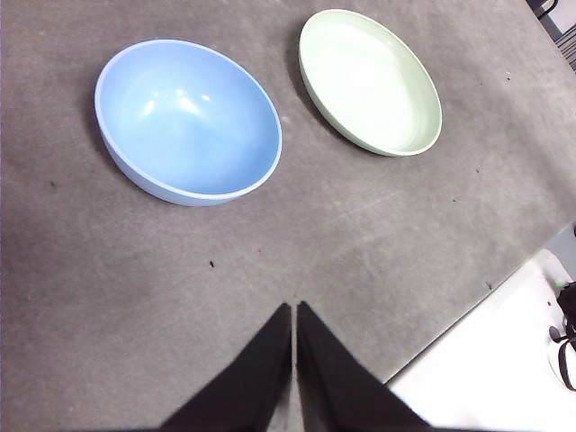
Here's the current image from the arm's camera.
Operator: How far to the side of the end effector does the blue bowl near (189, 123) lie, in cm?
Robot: 9.0cm to the left
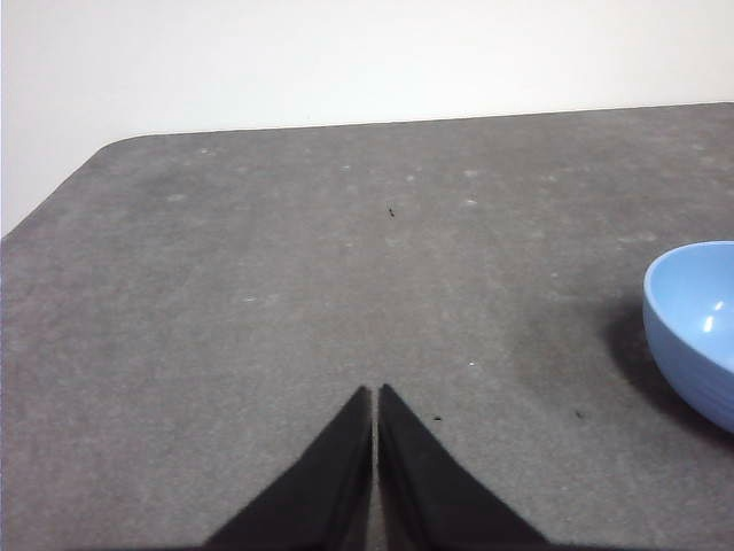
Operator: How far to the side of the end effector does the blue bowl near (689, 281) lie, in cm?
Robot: 17.8cm to the right
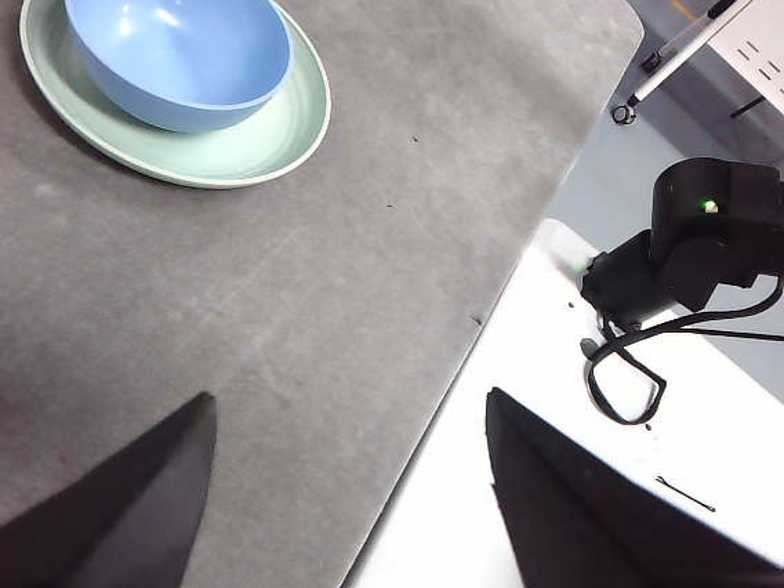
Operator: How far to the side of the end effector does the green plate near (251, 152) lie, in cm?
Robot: 7.0cm to the left
